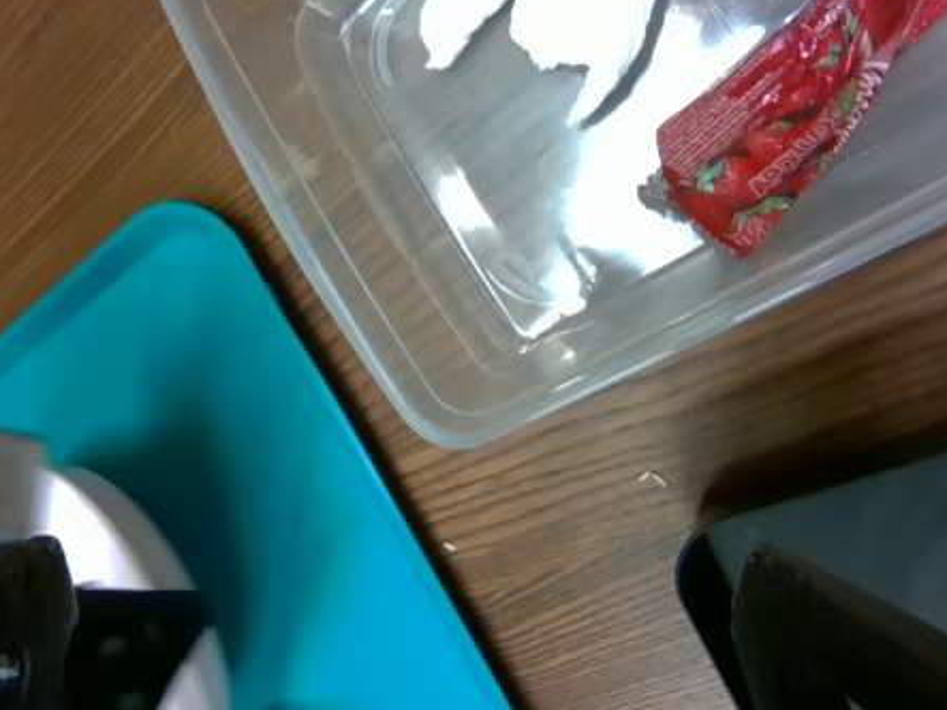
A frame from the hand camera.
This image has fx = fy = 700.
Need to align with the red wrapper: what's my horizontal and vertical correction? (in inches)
4.3 in right, then 1.3 in up

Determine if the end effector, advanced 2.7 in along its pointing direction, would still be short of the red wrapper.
Yes

